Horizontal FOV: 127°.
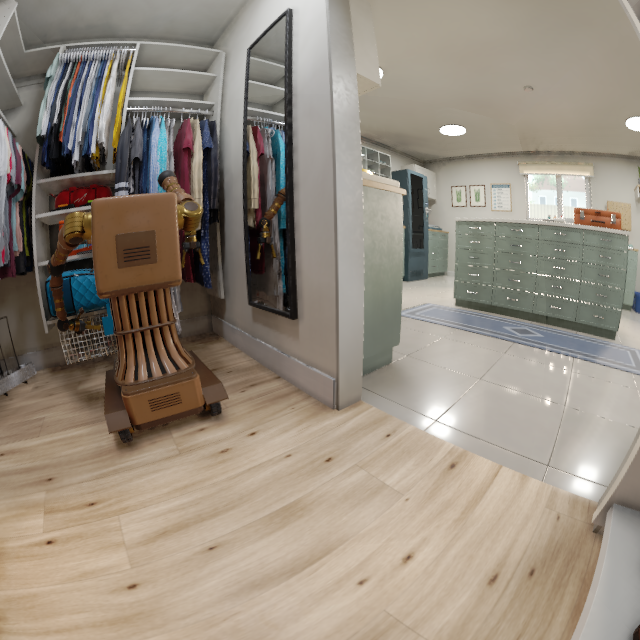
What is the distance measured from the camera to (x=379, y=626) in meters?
0.301

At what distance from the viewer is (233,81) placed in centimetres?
129.4

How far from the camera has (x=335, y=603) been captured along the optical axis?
1.184ft

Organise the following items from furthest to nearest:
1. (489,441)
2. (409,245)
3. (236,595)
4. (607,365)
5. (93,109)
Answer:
(409,245) → (607,365) → (93,109) → (489,441) → (236,595)

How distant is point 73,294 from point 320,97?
1.499 m

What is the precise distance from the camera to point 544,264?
6.245ft

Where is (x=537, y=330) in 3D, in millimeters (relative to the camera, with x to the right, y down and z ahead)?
(1756, 85, 1866)

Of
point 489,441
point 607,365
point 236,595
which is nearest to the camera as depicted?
point 236,595

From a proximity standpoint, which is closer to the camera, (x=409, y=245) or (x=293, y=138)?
(x=293, y=138)

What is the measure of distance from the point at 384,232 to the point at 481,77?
8.138 ft

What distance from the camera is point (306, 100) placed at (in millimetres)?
870

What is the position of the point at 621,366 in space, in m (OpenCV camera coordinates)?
(1.905, 0.294, 1.083)

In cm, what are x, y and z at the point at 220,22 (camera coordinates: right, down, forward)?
(-73.5, -219.7, 121.2)

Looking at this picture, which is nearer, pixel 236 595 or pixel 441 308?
pixel 236 595

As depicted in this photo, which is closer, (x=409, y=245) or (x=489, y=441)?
(x=489, y=441)

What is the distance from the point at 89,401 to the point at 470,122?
4.873m

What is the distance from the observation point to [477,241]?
2370 mm

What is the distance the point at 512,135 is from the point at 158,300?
489.3 cm

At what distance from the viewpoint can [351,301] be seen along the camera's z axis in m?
0.994

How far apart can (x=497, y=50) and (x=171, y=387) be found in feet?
10.656

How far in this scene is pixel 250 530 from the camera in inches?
21.37

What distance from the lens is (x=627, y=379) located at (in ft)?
3.098

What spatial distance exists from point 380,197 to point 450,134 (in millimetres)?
3668
